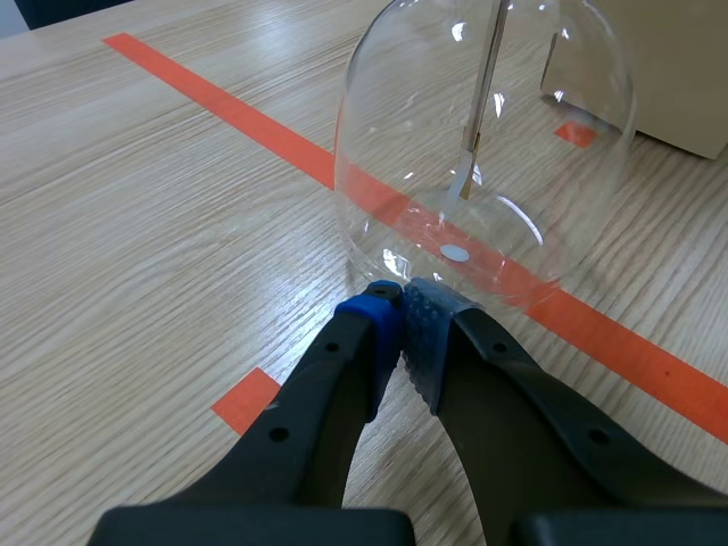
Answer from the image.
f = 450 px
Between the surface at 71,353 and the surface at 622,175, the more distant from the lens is the surface at 622,175.
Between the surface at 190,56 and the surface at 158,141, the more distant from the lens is the surface at 190,56.
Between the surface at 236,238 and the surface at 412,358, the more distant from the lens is the surface at 236,238.
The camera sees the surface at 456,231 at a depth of 18.1 centimeters.
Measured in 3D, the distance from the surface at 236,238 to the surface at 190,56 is 19.4 centimeters.
